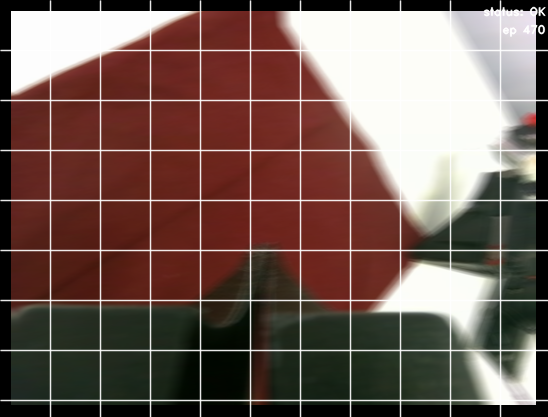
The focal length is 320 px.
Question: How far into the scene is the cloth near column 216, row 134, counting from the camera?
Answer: 26.9 centimeters.

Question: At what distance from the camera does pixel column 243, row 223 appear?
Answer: 27.7 centimeters.

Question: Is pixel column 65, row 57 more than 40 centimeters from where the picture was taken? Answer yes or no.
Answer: No.

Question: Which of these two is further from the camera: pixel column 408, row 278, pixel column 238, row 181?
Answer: Pixel column 408, row 278.

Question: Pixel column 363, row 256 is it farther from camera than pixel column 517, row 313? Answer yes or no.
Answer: No.

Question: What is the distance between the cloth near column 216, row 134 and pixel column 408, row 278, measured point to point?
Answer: 27.5 centimeters.

